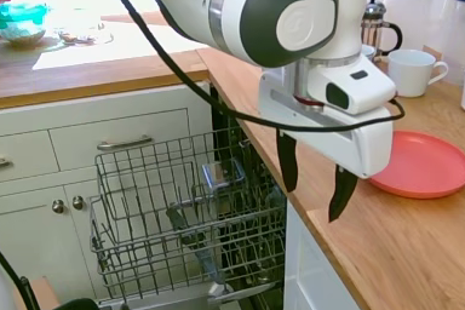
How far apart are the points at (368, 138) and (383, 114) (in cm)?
3.3
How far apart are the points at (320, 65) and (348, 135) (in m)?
0.083
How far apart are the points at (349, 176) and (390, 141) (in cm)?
7.3
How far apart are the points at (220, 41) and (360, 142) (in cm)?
18.0
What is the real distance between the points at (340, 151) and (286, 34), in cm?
17.6
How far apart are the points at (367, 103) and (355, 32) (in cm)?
7.9
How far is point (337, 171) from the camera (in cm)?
56.7
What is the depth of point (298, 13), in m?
0.408
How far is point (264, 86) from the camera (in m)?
0.613
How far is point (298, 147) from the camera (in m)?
0.641
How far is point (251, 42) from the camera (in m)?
0.411
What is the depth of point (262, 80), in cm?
61.3
